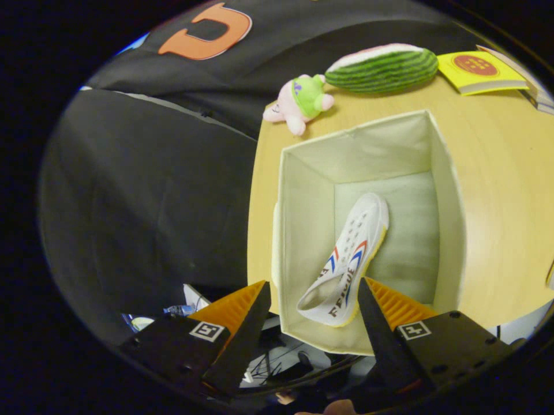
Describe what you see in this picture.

A gripper with orange and black fingers is held over an open pale fabric box with a shoe in it, on a wooden table with a pink and green plush toy, a watermelon-like object and a yellow item nearby.

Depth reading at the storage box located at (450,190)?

In camera coordinates, the storage box located at (450,190) has a depth of 11.8cm.

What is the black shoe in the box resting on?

The shoe is white; it's on the box's bottom.

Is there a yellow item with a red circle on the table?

Yes, there is a yellow item with a red circle on it.

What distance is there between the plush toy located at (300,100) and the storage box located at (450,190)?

The Euclidean distance from the plush toy located at (300,100) to the storage box located at (450,190) measures 39.5cm.

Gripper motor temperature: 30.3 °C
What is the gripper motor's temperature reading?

30.3 °C

